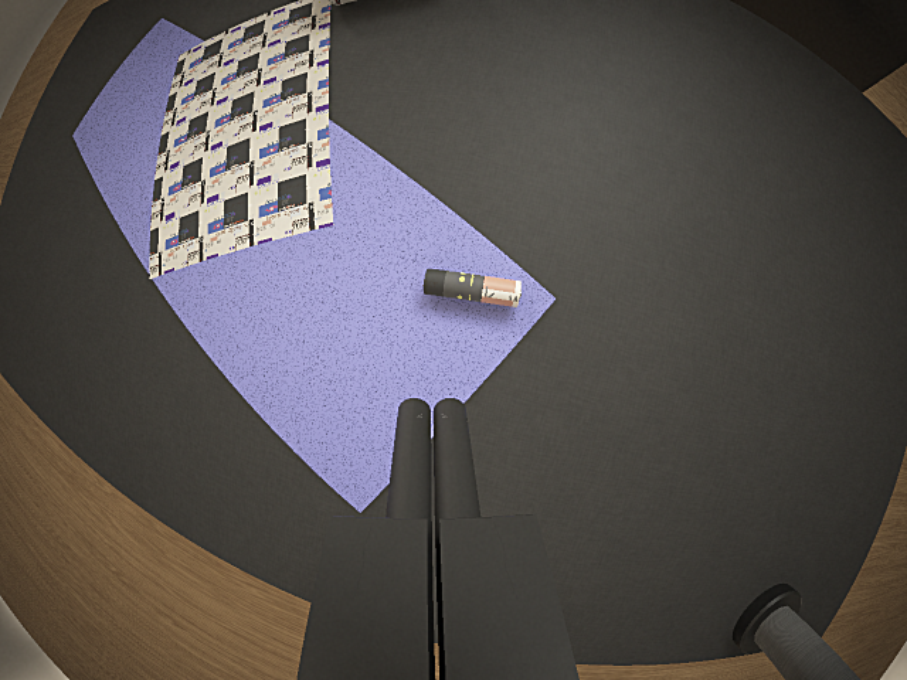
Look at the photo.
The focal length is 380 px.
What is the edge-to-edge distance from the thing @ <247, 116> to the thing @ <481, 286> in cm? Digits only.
8.5

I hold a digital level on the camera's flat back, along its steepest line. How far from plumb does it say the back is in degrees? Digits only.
86

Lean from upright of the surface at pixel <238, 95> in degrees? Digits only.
90

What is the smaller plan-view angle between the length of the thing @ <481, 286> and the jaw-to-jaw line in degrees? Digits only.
8

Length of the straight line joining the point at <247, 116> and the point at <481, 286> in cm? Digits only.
27.9

